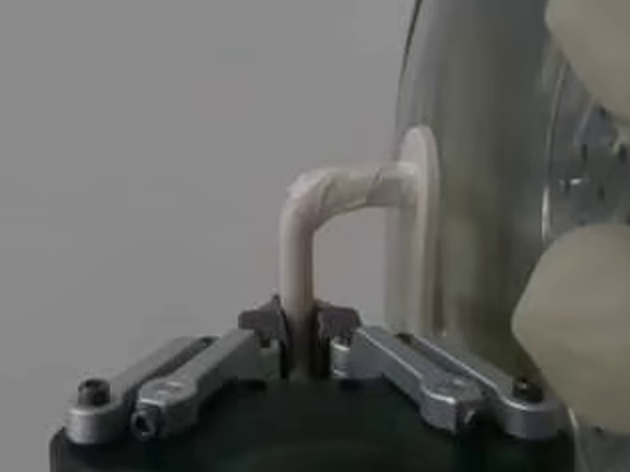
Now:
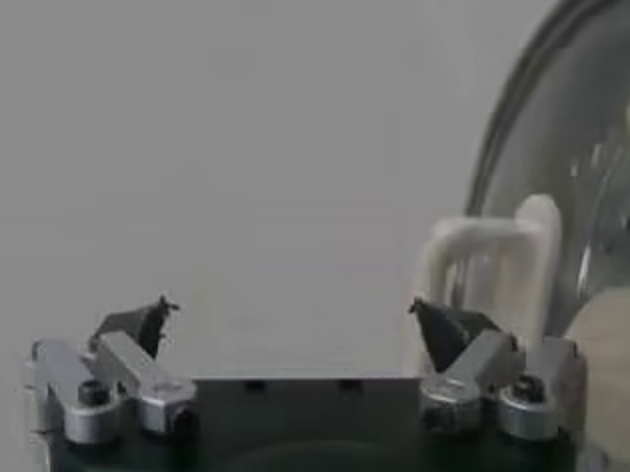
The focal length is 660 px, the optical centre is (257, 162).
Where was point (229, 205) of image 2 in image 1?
[174, 203]
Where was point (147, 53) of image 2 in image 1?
[61, 55]
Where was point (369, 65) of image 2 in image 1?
[301, 29]
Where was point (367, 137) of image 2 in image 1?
[311, 106]
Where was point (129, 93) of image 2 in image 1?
[48, 101]
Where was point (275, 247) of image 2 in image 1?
[231, 240]
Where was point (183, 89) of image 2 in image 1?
[106, 88]
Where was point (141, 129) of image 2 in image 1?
[67, 138]
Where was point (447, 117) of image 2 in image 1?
[393, 71]
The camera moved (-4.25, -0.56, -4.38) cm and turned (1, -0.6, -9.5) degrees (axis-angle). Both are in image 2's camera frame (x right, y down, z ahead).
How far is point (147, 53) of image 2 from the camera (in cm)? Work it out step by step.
In image 1: (61, 55)
Lens distortion: small
Corrected for the turn = (61, 55) rotated by (-1, 0.6, 9.5) degrees = (88, 37)
Shift in x = 88 - 147 = -59 px
Pixels from centre = 88 - 257 = -169 px
Depth = (focal length * move right - pixels from centre * move ahead) / shift = (660 * (-4.25) - (-169) * (-4.38)) / (-59) = (-2805 - 740.22) / (-59) = -3545.22 / (-59) = 60.1 cm
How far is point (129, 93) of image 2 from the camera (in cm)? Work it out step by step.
In image 1: (48, 101)
Lens distortion: small
Corrected for the turn = (48, 101) rotated by (-1, 0.6, 9.5) degrees = (68, 80)
Shift in x = 68 - 129 = -61 px
Pixels from centre = 68 - 257 = -189 px
Depth = (focal length * move right - pixels from centre * move ahead) / shift = (660 * (-4.25) - (-189) * (-4.38)) / (-61) = (-2805 - 827.82) / (-61) = -3632.82 / (-61) = 59.6 cm
